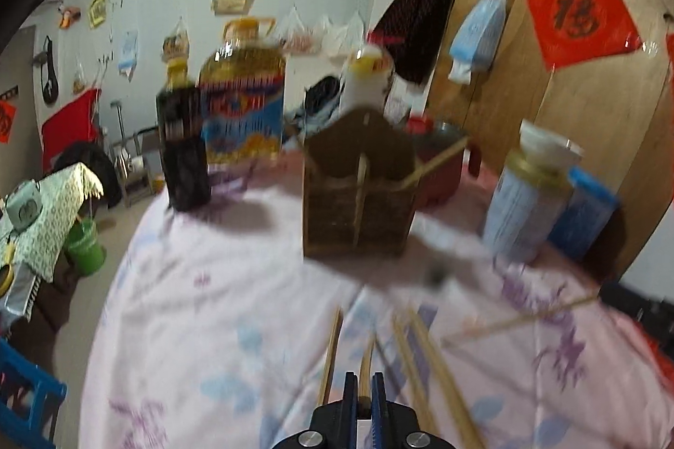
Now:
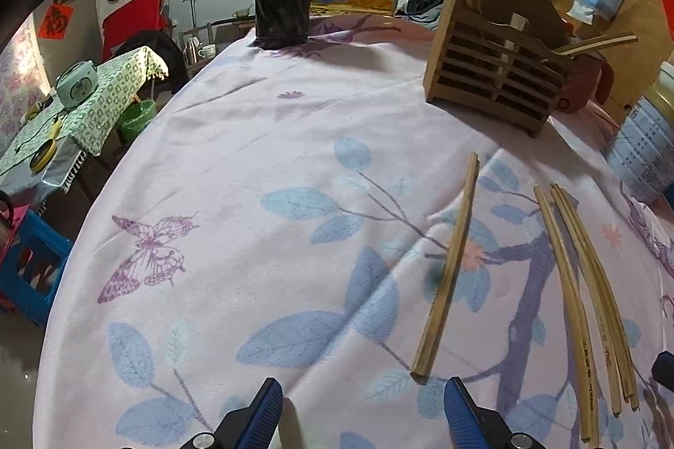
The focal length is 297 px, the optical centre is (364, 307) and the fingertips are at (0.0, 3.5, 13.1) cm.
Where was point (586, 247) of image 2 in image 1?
[438, 355]
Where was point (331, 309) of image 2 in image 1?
out of view
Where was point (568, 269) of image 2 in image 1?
[416, 385]
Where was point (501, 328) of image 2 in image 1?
[359, 443]
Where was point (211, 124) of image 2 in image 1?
[153, 320]
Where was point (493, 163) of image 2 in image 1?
[355, 308]
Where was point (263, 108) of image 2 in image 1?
[184, 300]
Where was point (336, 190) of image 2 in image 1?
[243, 374]
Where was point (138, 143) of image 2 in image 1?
[106, 335]
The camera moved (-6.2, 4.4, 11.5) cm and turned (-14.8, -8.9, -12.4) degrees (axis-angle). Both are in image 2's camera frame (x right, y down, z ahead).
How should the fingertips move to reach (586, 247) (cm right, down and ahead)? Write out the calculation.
Same point in image 1: (438, 355)
Lens distortion: too large to triangulate
Depth ≈ 19.8 cm
Right of the camera ≈ 19.0 cm
Down from the camera ≈ -5.2 cm
Offset = (right, down, depth) − fingertips = (19.0, -5.2, 19.8) − (0.0, 3.5, 13.1) = (19.0, -8.7, 6.7) cm
Between the fingers? no
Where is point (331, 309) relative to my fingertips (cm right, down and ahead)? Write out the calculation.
Same point in image 1: out of view, so can't triangulate
Depth ≈ 14.5 cm
Right of the camera = (x − centre x) × depth ÷ focal length = (331 − 364) × 14.5 ÷ 297 = -1.6 cm
Down from the camera = (y − centre y) × depth ÷ focal length = (309 − 307) × 14.5 ÷ 297 = 0.1 cm
Offset = (right, down, depth) − fingertips = (-1.6, 0.1, 14.5) − (0.0, 3.5, 13.1) = (-1.6, -3.4, 1.4) cm
Between the fingers? no
